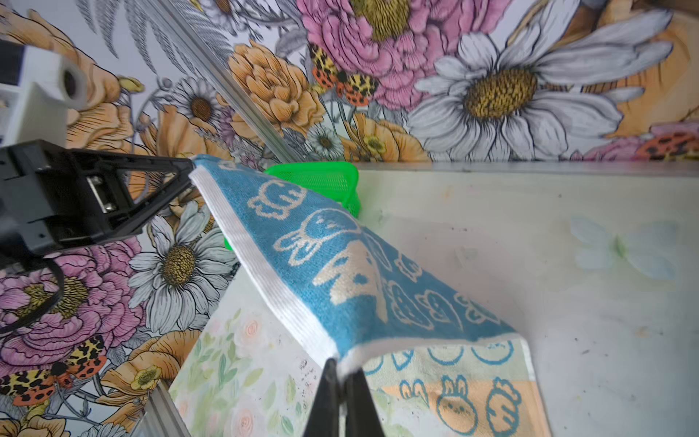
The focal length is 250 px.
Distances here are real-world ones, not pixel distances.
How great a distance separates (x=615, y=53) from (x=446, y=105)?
208 millimetres

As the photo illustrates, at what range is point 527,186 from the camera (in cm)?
42.8

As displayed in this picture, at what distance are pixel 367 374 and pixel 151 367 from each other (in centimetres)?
61.7

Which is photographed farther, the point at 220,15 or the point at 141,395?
the point at 141,395

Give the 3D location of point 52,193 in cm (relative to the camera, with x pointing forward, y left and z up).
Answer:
(16.7, 19.8, 2.4)

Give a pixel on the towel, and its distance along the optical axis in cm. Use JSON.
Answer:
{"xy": [340, 265], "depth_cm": 13.1}

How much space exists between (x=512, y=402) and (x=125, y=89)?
881 mm

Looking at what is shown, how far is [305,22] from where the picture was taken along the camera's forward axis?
17.54 inches

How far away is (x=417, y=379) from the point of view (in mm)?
371

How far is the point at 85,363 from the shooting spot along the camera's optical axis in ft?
1.819

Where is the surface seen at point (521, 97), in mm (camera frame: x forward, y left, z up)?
(383, -280, 195)

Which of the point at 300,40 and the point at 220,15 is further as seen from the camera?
the point at 220,15

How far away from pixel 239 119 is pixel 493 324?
779 millimetres

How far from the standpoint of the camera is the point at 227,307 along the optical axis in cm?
67.8

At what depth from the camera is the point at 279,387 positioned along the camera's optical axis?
0.484m

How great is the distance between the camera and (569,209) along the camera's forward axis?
38.0 centimetres

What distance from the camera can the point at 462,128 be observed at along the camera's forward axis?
1.556 ft

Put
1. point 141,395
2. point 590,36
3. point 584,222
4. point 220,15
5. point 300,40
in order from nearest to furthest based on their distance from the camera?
point 590,36
point 584,222
point 300,40
point 220,15
point 141,395
